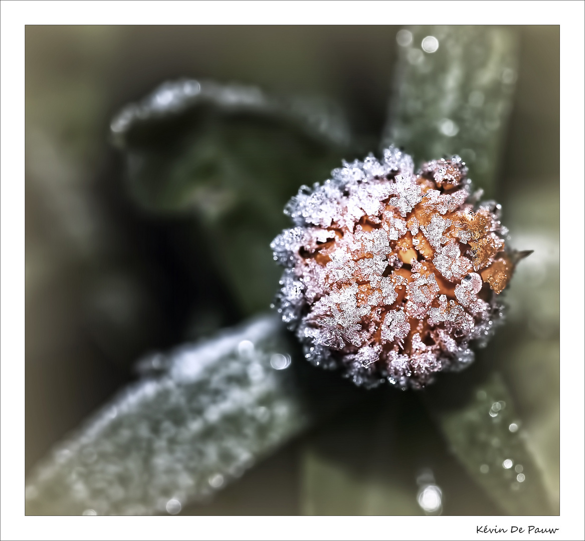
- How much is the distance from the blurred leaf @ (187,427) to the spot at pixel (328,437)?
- 0.9 cm
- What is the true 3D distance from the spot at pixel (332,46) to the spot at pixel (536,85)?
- 1.2 cm
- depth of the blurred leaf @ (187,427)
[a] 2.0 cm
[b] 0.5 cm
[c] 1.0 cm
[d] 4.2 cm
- d
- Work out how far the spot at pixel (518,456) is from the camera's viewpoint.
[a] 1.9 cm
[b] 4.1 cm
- b
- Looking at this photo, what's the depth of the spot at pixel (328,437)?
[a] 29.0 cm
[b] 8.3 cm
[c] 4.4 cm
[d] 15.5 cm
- c
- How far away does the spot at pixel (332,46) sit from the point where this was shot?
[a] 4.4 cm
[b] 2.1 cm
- a
